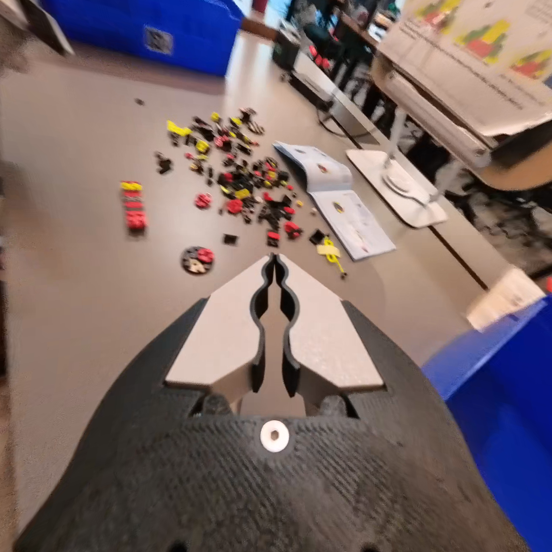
I want to know how far the surface at (x=476, y=76) is from the open instruction booklet @ (x=337, y=197). Measure in centimeters. Say it as you would aloud.
Twenty-three centimetres
Distance from camera: which is greater, the open instruction booklet @ (x=337, y=197) or the surface at (x=400, y=128)?
The surface at (x=400, y=128)
How far back from the lens is the surface at (x=131, y=183)? Measure in centimeters. Say it as you would aloud.
Twenty-five centimetres
Checking: how far is the surface at (x=471, y=471) from my camera right now? Measure in centimeters. Say it as you would aloud.
Five centimetres
Depth-wise, which is further back, the surface at (x=440, y=365) or the surface at (x=476, y=76)?
The surface at (x=476, y=76)
Depth of the surface at (x=526, y=398) from the viewer? Measure in centimeters. Say it as you would aloud.
Twenty-eight centimetres
How far does the surface at (x=471, y=471) sit from the surface at (x=400, y=128)? Measure in centimeters. Say it as you would aloud.
Fifty-seven centimetres
what is distance of the surface at (x=277, y=369) to the camera
Measure in centimeters. Say it as you would aloud.
Twenty-one centimetres
